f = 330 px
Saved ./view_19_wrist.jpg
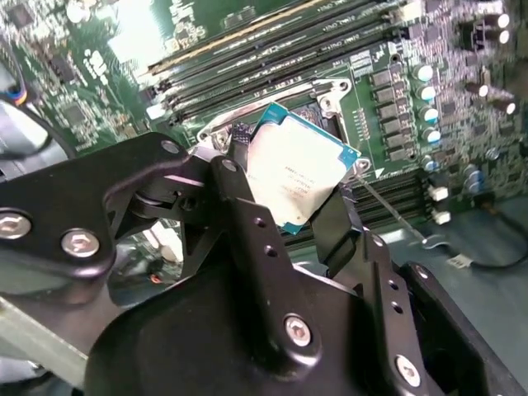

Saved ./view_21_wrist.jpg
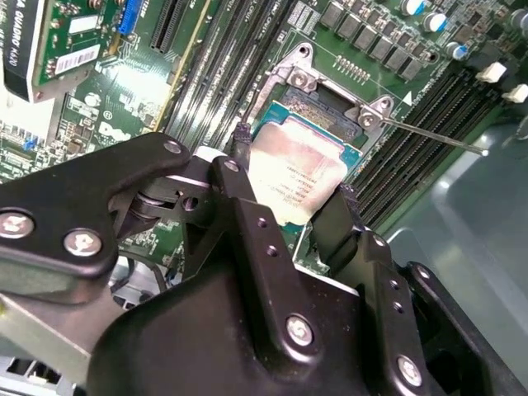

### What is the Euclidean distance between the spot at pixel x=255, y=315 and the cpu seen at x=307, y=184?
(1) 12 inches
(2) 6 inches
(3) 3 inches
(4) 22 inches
3

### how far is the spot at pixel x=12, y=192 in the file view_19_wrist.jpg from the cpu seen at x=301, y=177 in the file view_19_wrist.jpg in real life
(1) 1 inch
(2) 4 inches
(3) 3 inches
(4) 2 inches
2

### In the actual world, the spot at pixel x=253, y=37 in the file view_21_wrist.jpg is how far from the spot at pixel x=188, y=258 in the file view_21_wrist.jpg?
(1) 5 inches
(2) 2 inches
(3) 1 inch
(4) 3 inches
1

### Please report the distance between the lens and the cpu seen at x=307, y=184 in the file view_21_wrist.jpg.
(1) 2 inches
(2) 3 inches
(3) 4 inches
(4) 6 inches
4

